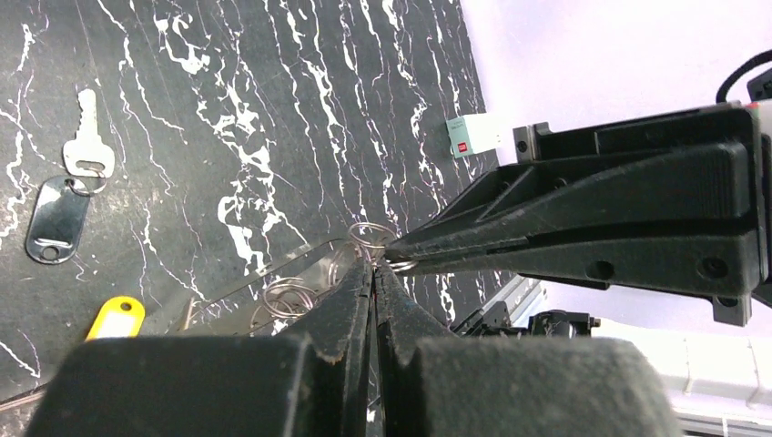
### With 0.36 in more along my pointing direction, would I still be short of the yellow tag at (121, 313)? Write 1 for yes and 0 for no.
1

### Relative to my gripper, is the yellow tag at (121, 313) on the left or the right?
Left, I think.

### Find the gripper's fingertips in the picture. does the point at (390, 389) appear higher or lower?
The point at (390, 389) is lower in the picture.

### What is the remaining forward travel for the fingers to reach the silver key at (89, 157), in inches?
3.6 in ahead.

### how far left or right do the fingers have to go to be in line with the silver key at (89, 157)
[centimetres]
16.5 cm left to line up with the silver key at (89, 157).

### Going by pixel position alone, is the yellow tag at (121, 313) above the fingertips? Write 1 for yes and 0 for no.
0.

